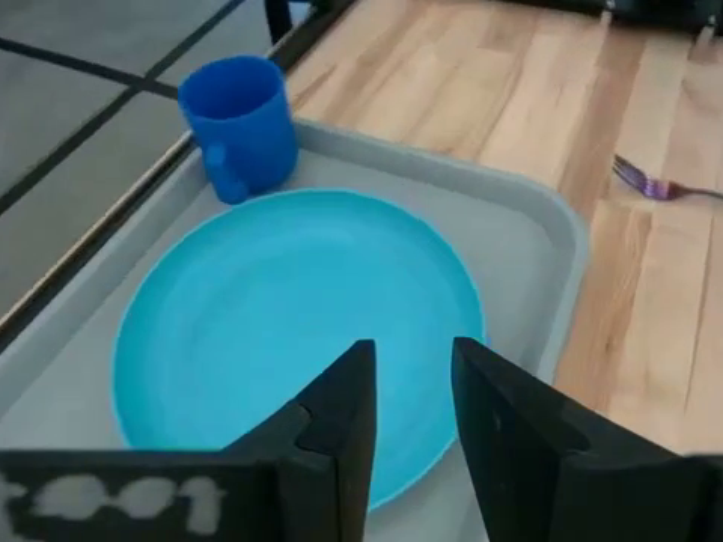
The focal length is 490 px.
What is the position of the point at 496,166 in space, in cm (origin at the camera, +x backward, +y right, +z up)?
(-46.2, 12.9, 10.0)

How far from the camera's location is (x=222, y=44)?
7.847 feet

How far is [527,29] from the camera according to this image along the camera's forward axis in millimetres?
598

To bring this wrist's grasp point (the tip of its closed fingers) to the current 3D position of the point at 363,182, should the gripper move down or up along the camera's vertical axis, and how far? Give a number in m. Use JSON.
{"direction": "up", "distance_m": 0.104}

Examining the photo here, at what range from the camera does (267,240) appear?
16.31 inches

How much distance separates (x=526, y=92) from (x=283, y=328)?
36.8 cm

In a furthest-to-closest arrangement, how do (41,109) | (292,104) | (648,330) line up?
(41,109) > (292,104) > (648,330)

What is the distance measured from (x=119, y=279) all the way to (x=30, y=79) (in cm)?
254.5

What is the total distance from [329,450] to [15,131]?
102.08 inches

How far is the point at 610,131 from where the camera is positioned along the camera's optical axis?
47.8cm

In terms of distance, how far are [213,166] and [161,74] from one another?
219.3 cm

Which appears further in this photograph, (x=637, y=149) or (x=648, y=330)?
(x=637, y=149)

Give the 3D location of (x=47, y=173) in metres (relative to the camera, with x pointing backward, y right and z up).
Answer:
(-1.924, -1.224, 0.379)

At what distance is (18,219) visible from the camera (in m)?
1.79

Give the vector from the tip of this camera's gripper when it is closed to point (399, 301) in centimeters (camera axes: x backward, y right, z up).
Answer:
(-26.8, 1.7, -0.4)

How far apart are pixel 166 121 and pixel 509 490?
7.401 feet

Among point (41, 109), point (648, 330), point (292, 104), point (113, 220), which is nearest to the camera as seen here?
point (648, 330)

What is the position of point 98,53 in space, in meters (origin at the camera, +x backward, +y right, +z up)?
(-2.434, -1.297, 1.075)

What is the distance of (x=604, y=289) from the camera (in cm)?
37.4

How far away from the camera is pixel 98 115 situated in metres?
2.12

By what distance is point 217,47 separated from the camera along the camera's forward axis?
2.38 meters

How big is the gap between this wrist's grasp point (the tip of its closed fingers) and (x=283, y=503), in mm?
75

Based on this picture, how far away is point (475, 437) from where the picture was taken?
0.288 ft

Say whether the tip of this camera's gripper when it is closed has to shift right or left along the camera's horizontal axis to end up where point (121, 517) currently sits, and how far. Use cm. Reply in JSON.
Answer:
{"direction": "left", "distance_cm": 3.1}

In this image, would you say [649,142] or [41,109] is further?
[41,109]

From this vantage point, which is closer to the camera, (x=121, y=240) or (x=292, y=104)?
(x=121, y=240)

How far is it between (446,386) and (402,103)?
329mm
